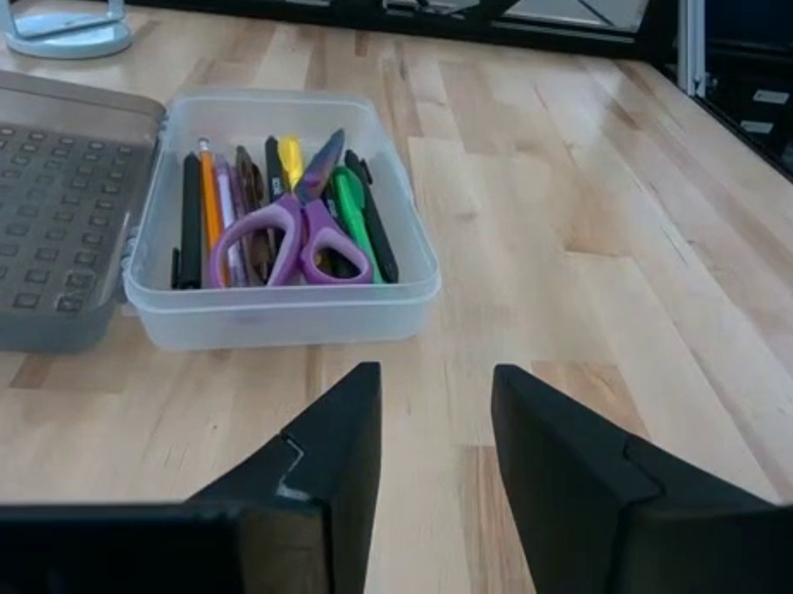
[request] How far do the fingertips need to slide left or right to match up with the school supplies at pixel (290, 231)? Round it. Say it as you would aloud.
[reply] left: six centimetres
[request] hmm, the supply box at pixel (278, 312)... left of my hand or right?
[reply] left
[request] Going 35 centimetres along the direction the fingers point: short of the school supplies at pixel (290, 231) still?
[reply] no
